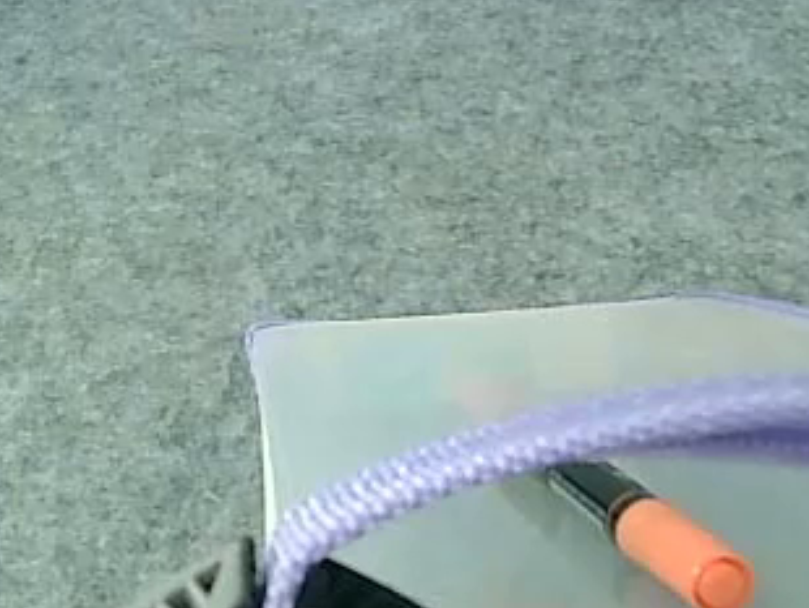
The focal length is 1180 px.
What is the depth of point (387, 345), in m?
0.32
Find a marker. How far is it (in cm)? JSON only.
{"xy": [645, 525], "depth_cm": 26.4}
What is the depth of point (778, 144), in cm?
35.4
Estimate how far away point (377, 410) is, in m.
0.29
